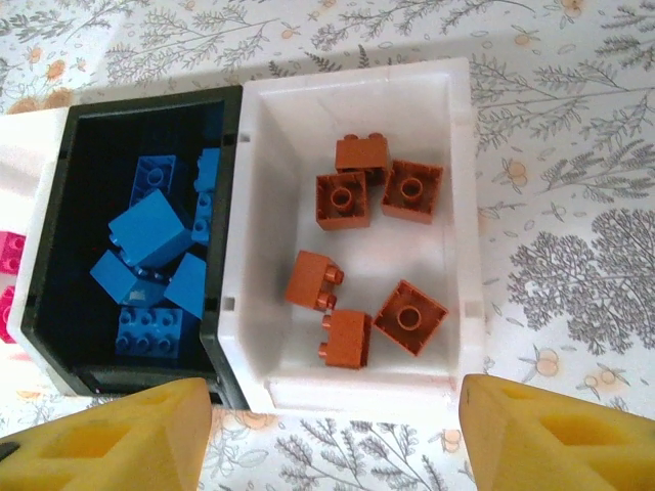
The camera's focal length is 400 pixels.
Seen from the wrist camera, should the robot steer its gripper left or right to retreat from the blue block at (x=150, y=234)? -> right
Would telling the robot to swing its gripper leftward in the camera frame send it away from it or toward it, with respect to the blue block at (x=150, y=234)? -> toward it
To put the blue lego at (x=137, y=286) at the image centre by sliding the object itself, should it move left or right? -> right
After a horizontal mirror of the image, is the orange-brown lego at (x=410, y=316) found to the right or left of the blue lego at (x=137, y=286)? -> left
